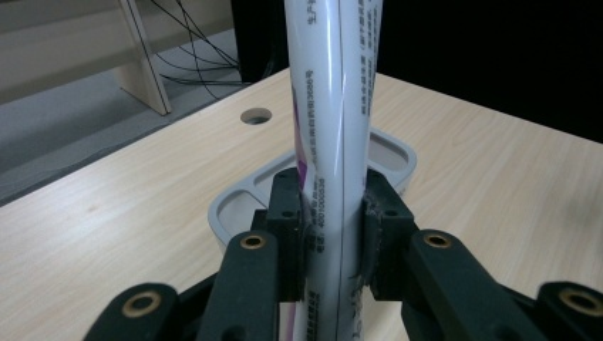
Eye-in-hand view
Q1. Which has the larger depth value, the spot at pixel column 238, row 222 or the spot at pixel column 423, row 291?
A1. My answer is the spot at pixel column 238, row 222.

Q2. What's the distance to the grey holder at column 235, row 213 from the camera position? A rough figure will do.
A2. 203 millimeters from the camera.

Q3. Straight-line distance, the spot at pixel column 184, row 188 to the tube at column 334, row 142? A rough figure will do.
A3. approx 325 millimeters

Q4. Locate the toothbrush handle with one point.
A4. I can't see the toothbrush handle here.

